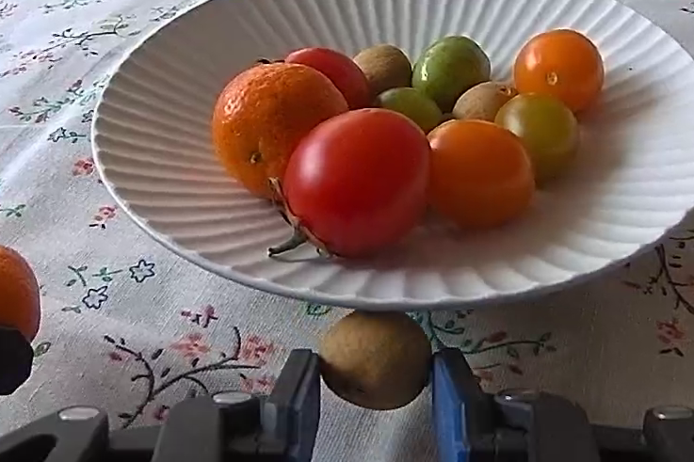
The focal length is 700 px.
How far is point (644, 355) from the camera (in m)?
0.185
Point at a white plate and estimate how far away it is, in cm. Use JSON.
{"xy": [653, 133], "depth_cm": 21.8}
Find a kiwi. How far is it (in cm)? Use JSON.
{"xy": [502, 94], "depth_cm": 23.8}
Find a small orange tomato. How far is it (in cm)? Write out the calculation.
Location: (559, 65)
Opposite edges: (520, 51), (602, 82)
Size in pixels = sqrt((602 - 520)**2 + (82 - 51)**2) = 88 px
Physical size ~ 3.0 cm
Depth = focal length * physical size / size in pixels = 700 * 3.0 / 88 = 23.9 cm
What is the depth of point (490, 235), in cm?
19.2
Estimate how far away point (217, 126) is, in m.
0.204
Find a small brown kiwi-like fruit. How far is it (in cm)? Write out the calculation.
Location: (377, 358)
Opposite edges: (375, 311), (375, 409)
Size in pixels = 409 - 311 = 98 px
Physical size ~ 2.0 cm
Depth = focal length * physical size / size in pixels = 700 * 2.0 / 98 = 14.3 cm
